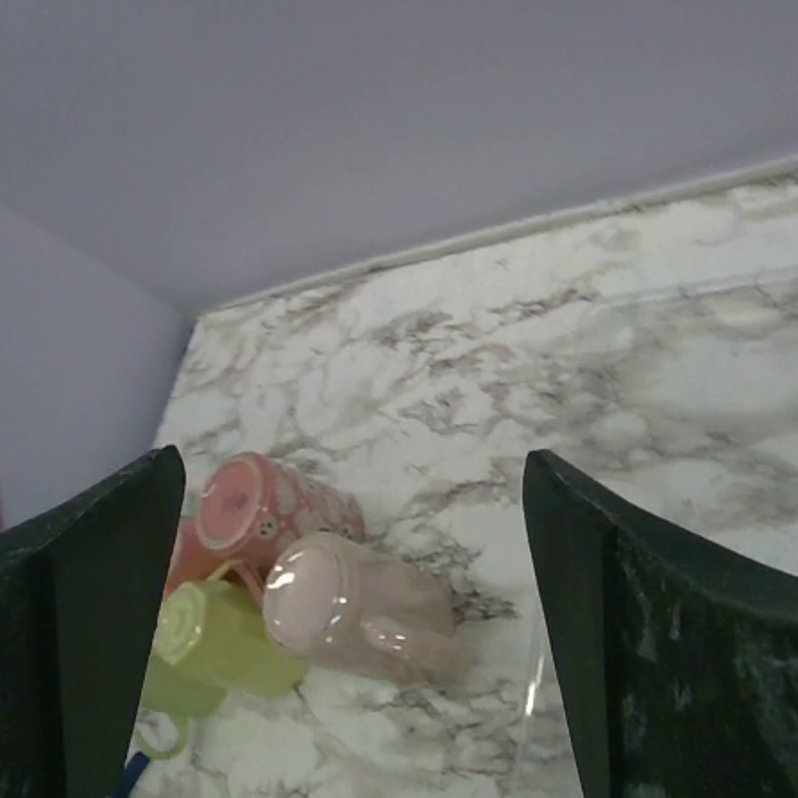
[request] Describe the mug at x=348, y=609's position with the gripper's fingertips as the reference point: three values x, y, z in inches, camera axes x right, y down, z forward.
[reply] [-0.5, 5.0, 11.2]
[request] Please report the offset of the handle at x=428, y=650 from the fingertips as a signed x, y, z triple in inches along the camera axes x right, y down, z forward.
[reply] [1.6, 6.4, 12.2]
